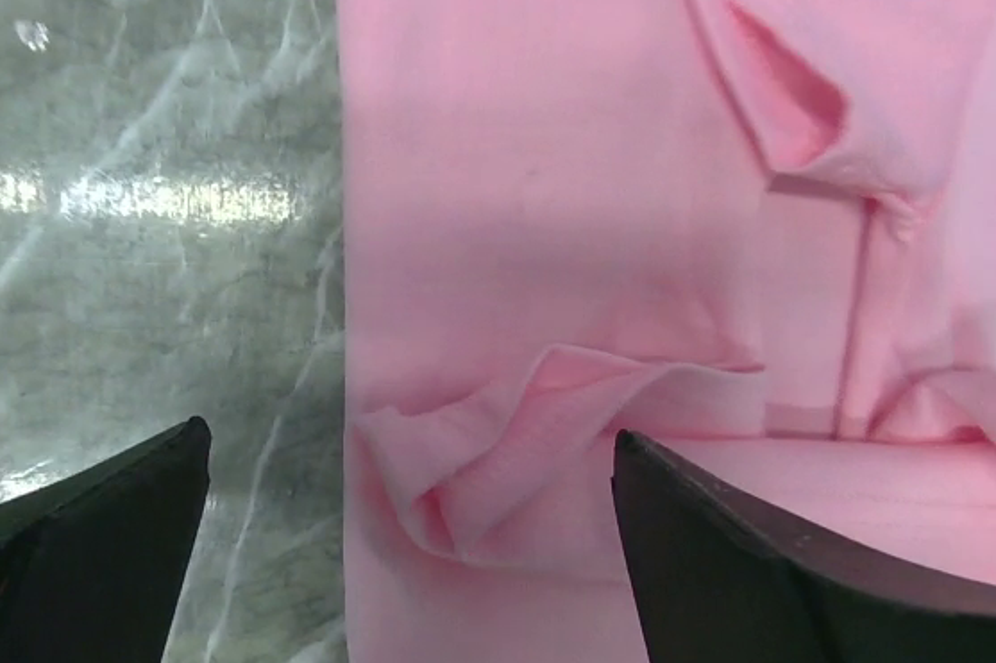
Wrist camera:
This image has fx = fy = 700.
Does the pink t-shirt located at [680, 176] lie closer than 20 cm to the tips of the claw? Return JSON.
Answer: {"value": true}
